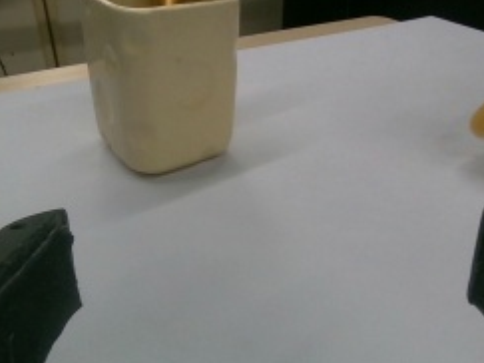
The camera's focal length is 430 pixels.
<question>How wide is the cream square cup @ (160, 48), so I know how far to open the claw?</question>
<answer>9.4 cm</answer>
